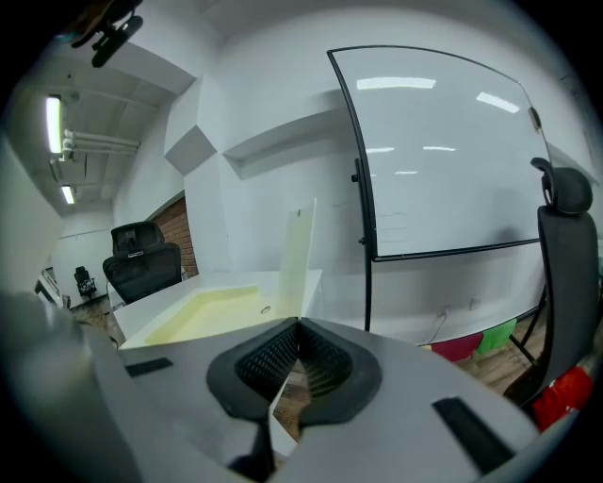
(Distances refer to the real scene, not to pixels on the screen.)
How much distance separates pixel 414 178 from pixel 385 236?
19.9 centimetres

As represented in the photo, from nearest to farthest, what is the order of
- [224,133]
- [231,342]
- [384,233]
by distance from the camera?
[231,342] < [384,233] < [224,133]

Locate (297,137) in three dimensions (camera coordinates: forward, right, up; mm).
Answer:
(685, -20, 614)

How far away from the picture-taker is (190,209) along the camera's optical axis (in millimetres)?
817

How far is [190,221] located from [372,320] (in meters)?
1.34

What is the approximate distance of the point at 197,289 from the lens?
547 mm

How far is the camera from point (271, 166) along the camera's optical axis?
30.50 inches

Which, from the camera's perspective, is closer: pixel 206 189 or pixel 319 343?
pixel 319 343

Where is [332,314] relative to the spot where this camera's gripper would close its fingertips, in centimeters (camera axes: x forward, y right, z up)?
(72.5, 20.4, -37.6)

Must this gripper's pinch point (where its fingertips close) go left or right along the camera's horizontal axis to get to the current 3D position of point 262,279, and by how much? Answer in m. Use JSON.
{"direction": "left", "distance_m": 0.160}

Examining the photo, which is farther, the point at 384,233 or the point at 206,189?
the point at 206,189

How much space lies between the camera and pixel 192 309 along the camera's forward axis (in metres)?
0.32

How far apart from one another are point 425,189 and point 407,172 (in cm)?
7.5

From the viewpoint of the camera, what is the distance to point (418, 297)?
62.2 centimetres

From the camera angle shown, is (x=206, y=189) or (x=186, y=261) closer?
(x=206, y=189)

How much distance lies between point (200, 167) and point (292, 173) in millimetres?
606

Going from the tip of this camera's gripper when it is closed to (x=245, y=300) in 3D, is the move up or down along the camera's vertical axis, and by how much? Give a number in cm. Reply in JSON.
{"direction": "down", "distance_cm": 11.0}

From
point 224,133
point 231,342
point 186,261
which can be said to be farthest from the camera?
point 186,261

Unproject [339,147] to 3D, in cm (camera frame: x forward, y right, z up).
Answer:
(63.8, 20.2, 51.2)

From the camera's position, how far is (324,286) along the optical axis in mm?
811

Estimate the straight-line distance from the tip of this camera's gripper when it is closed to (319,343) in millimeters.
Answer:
35

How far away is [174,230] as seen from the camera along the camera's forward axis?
1246 millimetres

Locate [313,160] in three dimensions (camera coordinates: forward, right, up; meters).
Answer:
(0.696, 0.067, 0.460)

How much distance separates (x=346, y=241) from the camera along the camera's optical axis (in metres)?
0.73

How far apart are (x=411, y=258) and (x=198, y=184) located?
3.802 ft

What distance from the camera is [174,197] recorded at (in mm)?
999

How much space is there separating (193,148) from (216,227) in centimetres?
51.3
